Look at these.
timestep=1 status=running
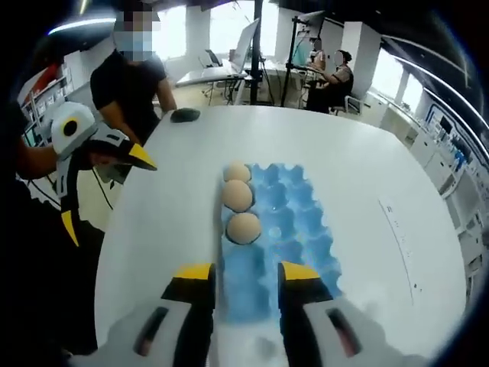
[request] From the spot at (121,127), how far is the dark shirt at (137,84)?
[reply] About 19.3 cm
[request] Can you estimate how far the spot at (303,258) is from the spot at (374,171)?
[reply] About 36.8 cm
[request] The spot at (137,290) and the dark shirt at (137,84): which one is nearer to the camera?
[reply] The spot at (137,290)
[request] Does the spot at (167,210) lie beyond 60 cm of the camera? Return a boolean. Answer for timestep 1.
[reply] False
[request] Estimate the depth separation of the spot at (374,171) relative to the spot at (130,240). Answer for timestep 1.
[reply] About 15.1 cm
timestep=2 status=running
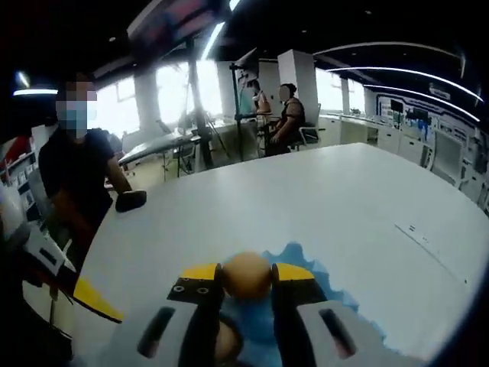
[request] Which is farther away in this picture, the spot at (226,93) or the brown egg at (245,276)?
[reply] The spot at (226,93)
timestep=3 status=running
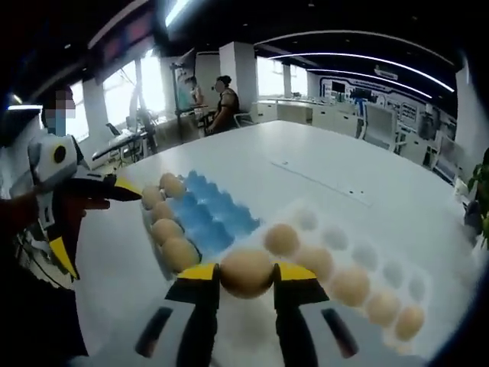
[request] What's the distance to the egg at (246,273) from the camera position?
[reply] About 10.2 cm
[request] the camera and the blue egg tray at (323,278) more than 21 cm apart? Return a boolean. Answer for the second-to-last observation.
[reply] False
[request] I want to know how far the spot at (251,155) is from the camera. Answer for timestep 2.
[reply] About 199.3 cm
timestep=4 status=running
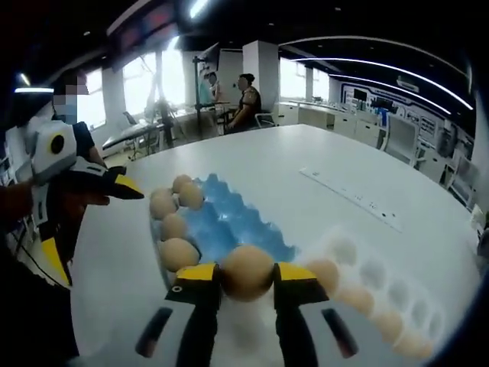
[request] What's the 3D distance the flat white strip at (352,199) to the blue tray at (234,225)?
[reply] About 26.6 cm
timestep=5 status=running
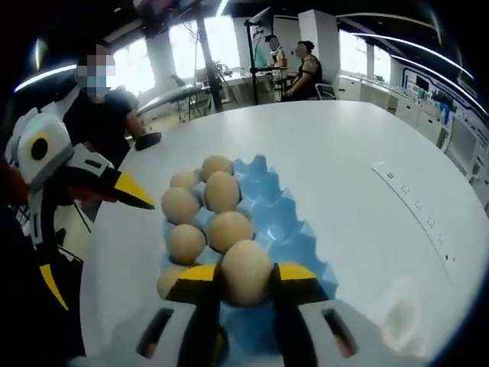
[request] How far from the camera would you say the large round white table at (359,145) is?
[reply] About 29.8 cm
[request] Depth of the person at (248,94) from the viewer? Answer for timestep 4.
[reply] About 190.8 cm
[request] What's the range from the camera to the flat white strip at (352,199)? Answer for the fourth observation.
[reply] About 29.9 cm
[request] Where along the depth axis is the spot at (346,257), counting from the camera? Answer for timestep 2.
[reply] About 17.4 cm
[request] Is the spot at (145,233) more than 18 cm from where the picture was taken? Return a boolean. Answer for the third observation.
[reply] True
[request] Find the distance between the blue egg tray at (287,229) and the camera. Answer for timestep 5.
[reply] About 15.4 cm
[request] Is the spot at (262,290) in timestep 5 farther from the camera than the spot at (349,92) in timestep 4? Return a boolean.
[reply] False
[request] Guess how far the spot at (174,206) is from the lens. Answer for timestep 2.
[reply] About 33.3 cm
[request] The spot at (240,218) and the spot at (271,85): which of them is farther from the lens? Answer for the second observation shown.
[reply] The spot at (271,85)
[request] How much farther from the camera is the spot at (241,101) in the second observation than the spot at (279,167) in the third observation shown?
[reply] 110.5 cm
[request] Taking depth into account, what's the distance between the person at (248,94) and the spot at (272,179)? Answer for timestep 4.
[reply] About 197.3 cm
